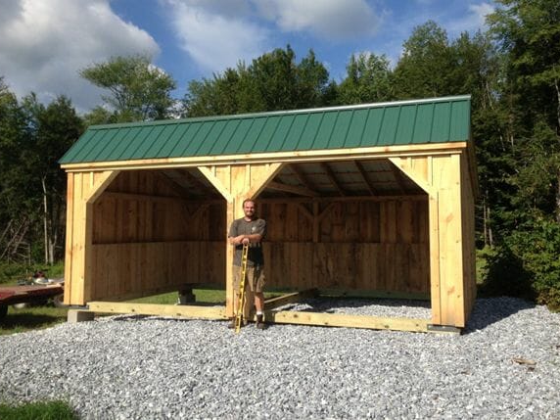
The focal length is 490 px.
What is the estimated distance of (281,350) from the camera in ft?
19.5

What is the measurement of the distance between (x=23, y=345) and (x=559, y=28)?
23.7 meters

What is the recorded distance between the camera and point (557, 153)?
20.7m

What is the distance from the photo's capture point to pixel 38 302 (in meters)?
10.3

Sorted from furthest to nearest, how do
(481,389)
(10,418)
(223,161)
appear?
(223,161)
(481,389)
(10,418)

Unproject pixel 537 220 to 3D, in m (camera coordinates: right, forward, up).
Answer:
(5.56, 10.54, -0.23)

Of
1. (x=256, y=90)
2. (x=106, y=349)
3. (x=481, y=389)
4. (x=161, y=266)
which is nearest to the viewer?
(x=481, y=389)

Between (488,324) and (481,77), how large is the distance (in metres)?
26.3

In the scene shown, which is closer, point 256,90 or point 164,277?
point 164,277

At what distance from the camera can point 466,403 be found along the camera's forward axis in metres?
4.18

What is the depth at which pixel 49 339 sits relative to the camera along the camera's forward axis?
684 centimetres

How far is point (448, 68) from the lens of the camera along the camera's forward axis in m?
29.8

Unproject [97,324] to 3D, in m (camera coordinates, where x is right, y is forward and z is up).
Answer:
(-3.01, 8.04, -1.89)

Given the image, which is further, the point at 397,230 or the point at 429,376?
the point at 397,230

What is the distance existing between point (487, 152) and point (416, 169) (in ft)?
64.0

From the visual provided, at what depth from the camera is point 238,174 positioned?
762 centimetres

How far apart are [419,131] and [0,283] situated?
609 inches

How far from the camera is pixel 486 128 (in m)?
24.6

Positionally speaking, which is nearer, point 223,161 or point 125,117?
point 223,161

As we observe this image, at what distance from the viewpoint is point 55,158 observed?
23.8 metres

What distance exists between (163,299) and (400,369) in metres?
9.04

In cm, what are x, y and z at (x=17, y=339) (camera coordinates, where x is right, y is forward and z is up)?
(-372, 690, -183)

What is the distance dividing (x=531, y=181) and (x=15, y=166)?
2339 centimetres
